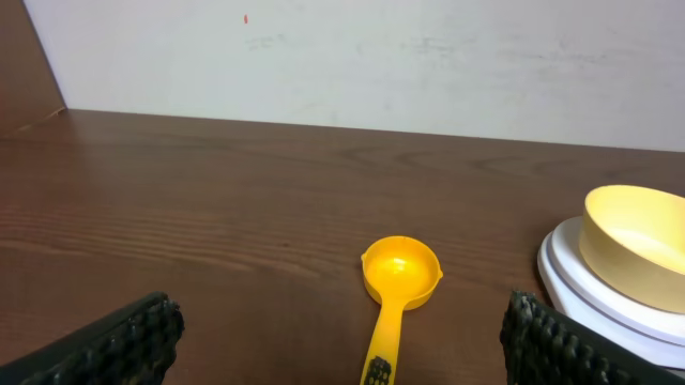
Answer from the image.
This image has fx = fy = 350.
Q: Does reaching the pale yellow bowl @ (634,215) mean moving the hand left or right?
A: right
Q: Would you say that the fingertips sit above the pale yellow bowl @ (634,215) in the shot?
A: no
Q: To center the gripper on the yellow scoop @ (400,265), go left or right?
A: right
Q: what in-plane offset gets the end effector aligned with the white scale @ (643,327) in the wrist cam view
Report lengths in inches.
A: right by 8.6 / down by 5.0
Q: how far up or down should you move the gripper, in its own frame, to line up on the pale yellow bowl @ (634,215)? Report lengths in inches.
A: down by 3.3
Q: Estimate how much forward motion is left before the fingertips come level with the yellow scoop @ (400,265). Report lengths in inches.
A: 7.3
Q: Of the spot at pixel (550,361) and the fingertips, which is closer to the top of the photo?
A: the fingertips
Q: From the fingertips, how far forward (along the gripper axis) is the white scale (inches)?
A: 4.4
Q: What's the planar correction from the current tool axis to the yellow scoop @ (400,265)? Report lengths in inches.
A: right by 2.0 / down by 5.0
